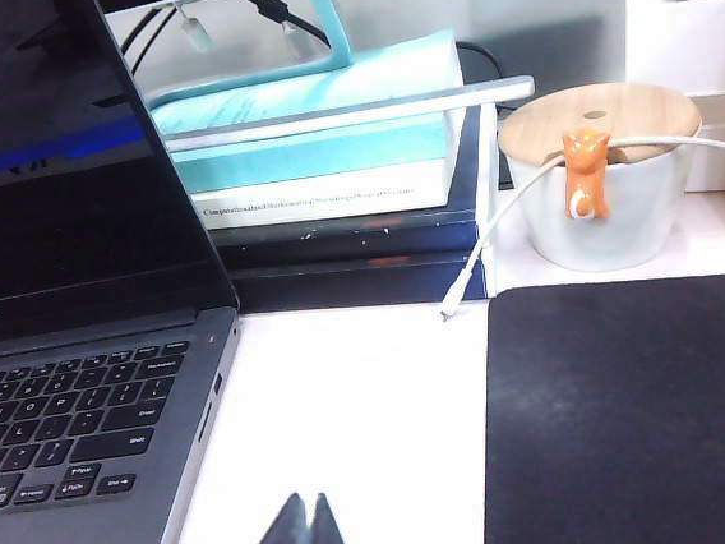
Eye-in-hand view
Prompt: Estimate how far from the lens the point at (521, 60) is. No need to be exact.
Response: about 55 centimeters

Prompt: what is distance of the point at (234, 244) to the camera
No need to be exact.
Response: about 38 centimeters

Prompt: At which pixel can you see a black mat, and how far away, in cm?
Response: (629, 433), 25 centimeters

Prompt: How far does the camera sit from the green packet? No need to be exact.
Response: I can't spot any green packet.

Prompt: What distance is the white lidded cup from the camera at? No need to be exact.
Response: about 30 centimeters

